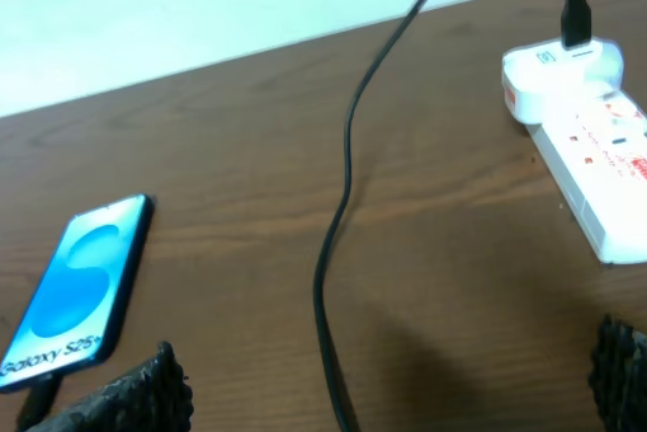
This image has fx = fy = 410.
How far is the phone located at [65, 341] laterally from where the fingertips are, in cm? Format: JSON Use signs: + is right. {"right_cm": -19.6}
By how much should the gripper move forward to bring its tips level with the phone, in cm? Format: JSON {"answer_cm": 13.1}
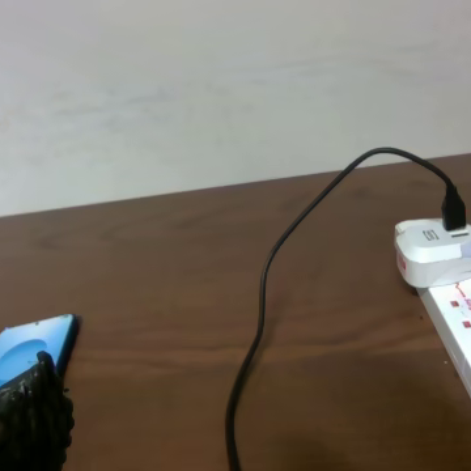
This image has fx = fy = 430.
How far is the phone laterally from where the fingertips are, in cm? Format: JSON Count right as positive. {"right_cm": -19.3}
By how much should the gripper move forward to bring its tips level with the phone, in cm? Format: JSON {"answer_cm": 23.4}
